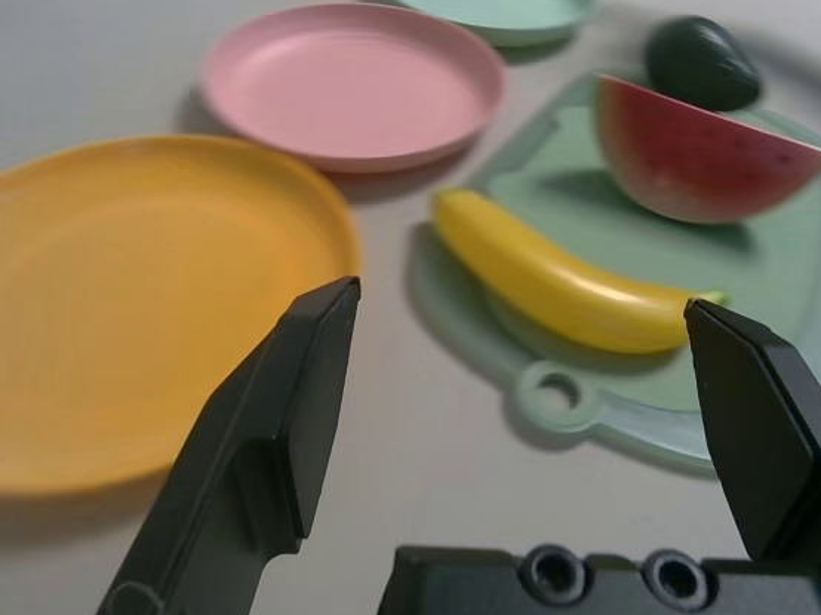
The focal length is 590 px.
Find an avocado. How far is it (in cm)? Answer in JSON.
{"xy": [697, 64], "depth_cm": 41.0}
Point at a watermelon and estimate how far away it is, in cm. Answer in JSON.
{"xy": [697, 165], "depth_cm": 31.6}
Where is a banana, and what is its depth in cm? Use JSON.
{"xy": [603, 311], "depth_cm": 25.6}
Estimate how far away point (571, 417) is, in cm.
25.5
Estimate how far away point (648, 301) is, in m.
0.264
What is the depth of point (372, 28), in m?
0.448
